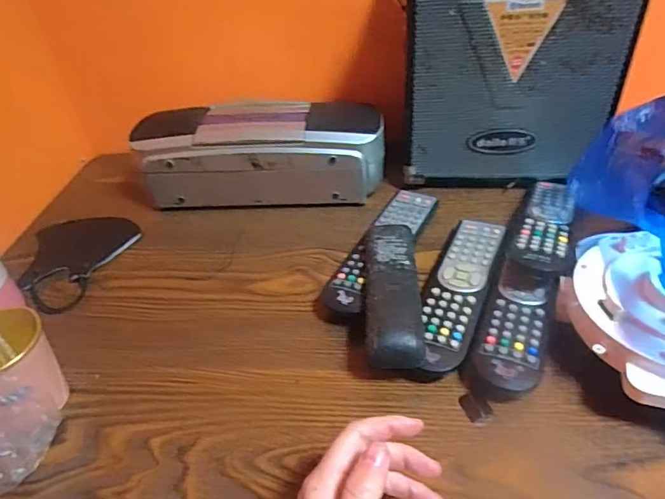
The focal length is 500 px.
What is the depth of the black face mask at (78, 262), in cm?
54.6
